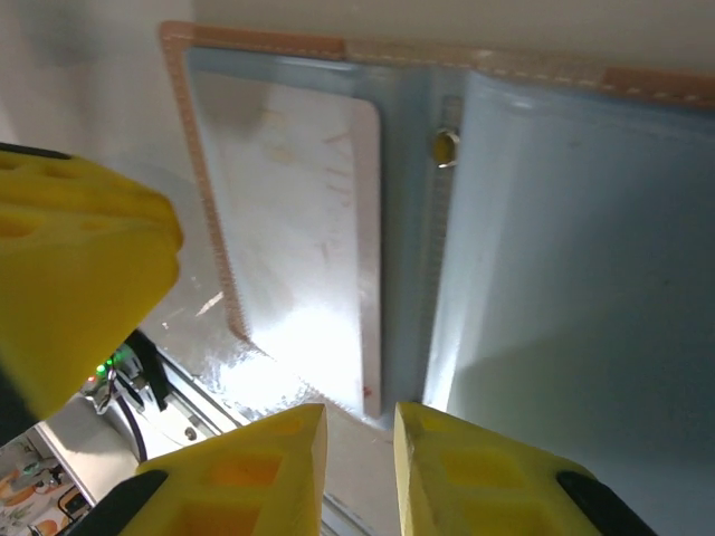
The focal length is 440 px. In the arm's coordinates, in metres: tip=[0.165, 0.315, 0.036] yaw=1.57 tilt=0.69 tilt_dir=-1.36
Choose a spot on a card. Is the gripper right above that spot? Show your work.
Card: pixel (303, 247)
Going straight down, the gripper lands at: (413, 370)
Offset right in the image ~ -0.034 m
Offset up in the image ~ 0.023 m
Image right, in the arm's axes = (cos(yaw), sin(yaw)) = (cos(1.57), sin(1.57)) = (0.001, 1.000)
Image up, in the arm's axes = (-sin(yaw), cos(yaw)) = (-1.000, 0.001)
Move = offset right * image right + offset up * image up = -0.034 * (0.001, 1.000) + 0.023 * (-1.000, 0.001) = (-0.023, -0.034) m
Goal = tip + move = (0.165, 0.315) + (-0.023, -0.034) = (0.142, 0.281) m
Length of the move = sqrt((-0.023)**2 + (-0.034)**2) = 0.041 m
Lined up (within 0.02 m)? 0.041 >= 0.02, so no
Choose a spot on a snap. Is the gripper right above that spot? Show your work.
Snap: pixel (446, 146)
Going straight down, the gripper lands at: (413, 370)
Offset right in the image ~ 0.001 m
Offset up in the image ~ 0.056 m
Image right, in the arm's axes = (cos(yaw), sin(yaw)) = (cos(1.57), sin(1.57)) = (0.001, 1.000)
Image up, in the arm's axes = (-sin(yaw), cos(yaw)) = (-1.000, 0.001)
Move = offset right * image right + offset up * image up = 0.001 * (0.001, 1.000) + 0.056 * (-1.000, 0.001) = (-0.056, 0.001) m
Goal = tip + move = (0.165, 0.315) + (-0.056, 0.001) = (0.109, 0.316) m
Length of the move = sqrt((-0.056)**2 + 0.001**2) = 0.056 m
Lined up (within 0.02 m)? 0.056 >= 0.02, so no
